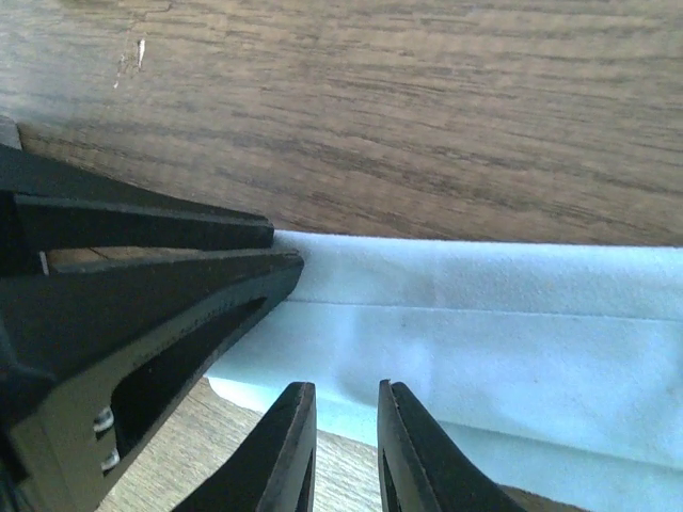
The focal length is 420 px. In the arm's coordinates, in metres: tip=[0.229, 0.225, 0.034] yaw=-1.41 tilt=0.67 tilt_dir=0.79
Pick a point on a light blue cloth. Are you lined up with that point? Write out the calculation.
Light blue cloth: pixel (541, 351)
Going straight down, the gripper lands at: (376, 388)
Error right in the picture ≈ 0.042 m
Error up in the picture ≈ 0.013 m
Picture right, in the arm's axes = (cos(yaw), sin(yaw)) = (cos(-1.41), sin(-1.41)) = (0.160, -0.987)
Picture up, in the arm's axes = (-sin(yaw), cos(yaw)) = (0.987, 0.160)
Move = error right * picture right + error up * picture up = 0.042 * (0.160, -0.987) + 0.013 * (0.987, 0.160) = (0.020, -0.039) m
Goal = tip + move = (0.229, 0.225) + (0.020, -0.039) = (0.249, 0.186) m
Distance to move = sqrt(0.020^2 + (-0.039)^2) = 0.044 m
Lined up (within 0.02 m)? 0.044 >= 0.02, so no
